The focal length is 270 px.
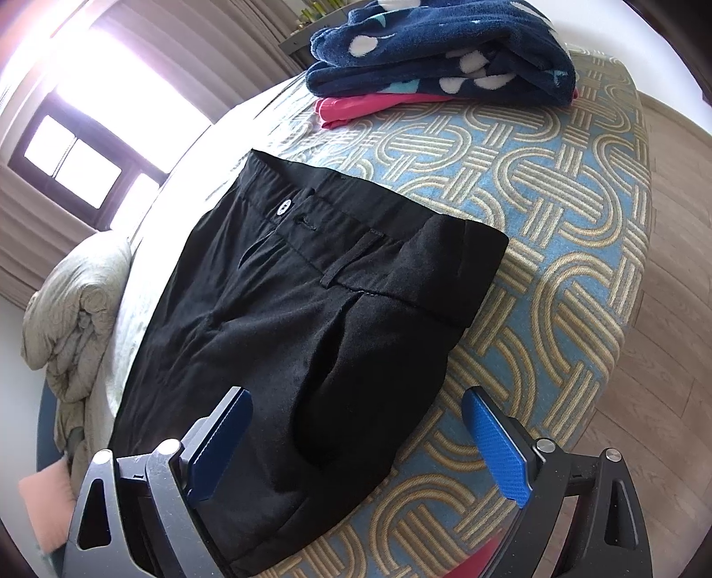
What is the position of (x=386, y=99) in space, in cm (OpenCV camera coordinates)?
(2.9, -21.3, 21.4)

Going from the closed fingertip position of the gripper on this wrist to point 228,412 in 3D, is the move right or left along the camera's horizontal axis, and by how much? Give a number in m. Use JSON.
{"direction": "left", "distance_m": 0.049}

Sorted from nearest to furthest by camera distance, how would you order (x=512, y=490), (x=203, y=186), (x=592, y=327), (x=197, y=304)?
(x=512, y=490), (x=592, y=327), (x=197, y=304), (x=203, y=186)

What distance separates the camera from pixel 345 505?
0.112m

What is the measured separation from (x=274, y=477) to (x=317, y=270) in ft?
0.407

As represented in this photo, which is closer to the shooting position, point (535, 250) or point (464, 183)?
point (535, 250)

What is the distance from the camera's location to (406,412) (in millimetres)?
109

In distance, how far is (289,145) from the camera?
1.038ft

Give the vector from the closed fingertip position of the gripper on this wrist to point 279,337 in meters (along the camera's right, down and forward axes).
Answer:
(-0.047, -0.022, 0.028)

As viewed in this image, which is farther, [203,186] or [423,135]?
[203,186]

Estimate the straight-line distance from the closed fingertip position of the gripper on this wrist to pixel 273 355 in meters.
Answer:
0.062

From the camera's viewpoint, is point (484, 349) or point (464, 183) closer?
point (484, 349)

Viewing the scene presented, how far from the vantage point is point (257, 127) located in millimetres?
489

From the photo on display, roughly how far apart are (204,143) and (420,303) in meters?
1.341

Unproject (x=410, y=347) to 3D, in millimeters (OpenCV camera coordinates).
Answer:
(21, 14, 105)

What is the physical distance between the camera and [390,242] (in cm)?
15.2

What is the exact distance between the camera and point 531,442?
0.067 m

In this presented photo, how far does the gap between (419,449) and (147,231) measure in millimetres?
1245

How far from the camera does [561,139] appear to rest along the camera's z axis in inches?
4.85

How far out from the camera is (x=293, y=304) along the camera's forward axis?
6.48 inches

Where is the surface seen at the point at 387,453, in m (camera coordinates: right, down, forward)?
(0.013, 0.063, 0.111)

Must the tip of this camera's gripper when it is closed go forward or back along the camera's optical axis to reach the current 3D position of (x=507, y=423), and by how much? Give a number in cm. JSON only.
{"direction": "back", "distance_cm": 5.1}

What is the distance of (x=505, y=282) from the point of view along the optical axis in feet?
0.394

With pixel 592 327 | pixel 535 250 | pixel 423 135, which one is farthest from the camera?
pixel 423 135

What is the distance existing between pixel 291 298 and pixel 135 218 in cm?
251.5

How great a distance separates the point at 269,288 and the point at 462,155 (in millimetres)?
166

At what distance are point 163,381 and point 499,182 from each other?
1.269ft
